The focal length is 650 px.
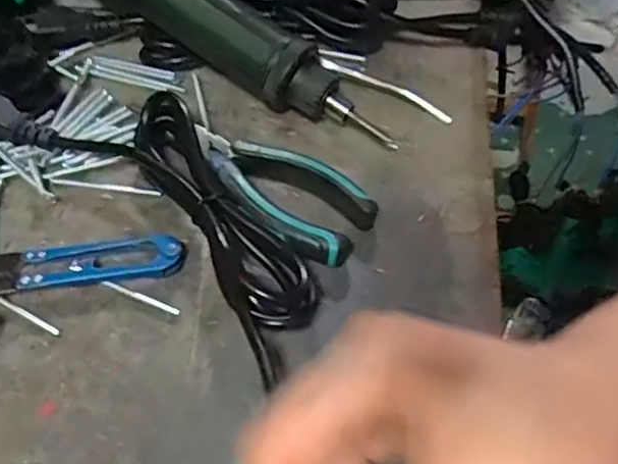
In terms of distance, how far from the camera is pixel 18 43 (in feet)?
1.30

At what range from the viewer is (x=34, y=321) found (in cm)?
30.7

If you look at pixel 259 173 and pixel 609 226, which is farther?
pixel 609 226

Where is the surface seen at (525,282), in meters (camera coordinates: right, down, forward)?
(0.338, 0.080, 1.029)

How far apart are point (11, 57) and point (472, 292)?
0.30m

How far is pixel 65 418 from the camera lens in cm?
28.0

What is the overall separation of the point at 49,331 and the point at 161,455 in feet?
0.27

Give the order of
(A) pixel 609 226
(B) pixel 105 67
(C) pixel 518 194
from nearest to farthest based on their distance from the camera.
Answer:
(B) pixel 105 67, (A) pixel 609 226, (C) pixel 518 194

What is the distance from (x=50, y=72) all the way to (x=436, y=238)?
0.837ft

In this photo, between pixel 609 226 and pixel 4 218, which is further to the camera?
pixel 609 226

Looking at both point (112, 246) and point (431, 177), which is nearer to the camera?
point (112, 246)

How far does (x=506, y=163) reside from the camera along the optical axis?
1.44 metres

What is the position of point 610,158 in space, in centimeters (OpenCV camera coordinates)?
(64.6, -15.6, 143.9)

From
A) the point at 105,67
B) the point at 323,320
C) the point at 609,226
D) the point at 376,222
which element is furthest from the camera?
the point at 609,226

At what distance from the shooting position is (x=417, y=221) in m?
0.35

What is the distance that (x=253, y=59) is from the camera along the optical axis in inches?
14.86

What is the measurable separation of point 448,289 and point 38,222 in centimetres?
21.8

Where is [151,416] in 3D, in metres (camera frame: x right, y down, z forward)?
(-0.070, 0.082, 0.283)

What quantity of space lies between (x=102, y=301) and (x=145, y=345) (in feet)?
0.11

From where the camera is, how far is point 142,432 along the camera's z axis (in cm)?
27.8

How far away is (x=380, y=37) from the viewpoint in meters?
0.43

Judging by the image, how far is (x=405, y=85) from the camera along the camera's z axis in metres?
0.40
